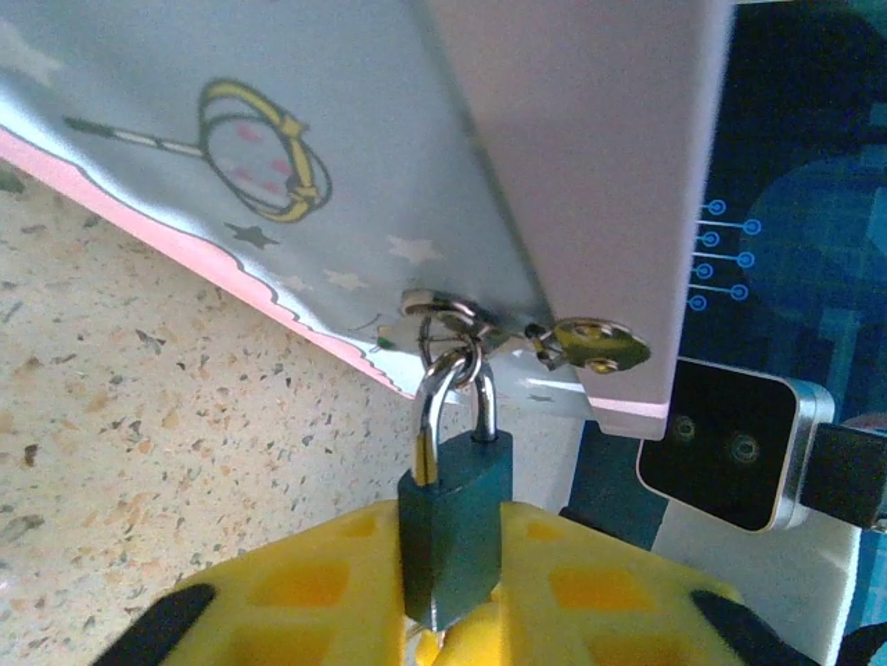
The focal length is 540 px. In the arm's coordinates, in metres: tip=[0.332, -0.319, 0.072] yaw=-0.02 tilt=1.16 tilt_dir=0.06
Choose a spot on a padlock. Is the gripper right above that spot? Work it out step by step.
Padlock: at (458, 484)
Where the gripper would land: (199, 446)
Error right in the picture ≈ -0.003 m
Error up in the picture ≈ 0.014 m (measured in the arm's xy plane; from this camera angle, the point appears below the landing spot)
Picture right, in the arm's axes = (cos(yaw), sin(yaw)) = (cos(-0.02), sin(-0.02)) = (1.000, -0.020)
Picture up, in the arm's axes = (-sin(yaw), cos(yaw)) = (0.020, 1.000)
Move = error right * picture right + error up * picture up = -0.003 * (1.000, -0.020) + 0.014 * (0.020, 1.000) = (-0.003, 0.014) m
Target = tip + move = (0.332, -0.319) + (-0.003, 0.014) = (0.329, -0.305) m
Distance to move = sqrt((-0.003)^2 + 0.014^2) = 0.014 m
Lined up (within 0.02 m)? 0.014 < 0.02, so yes
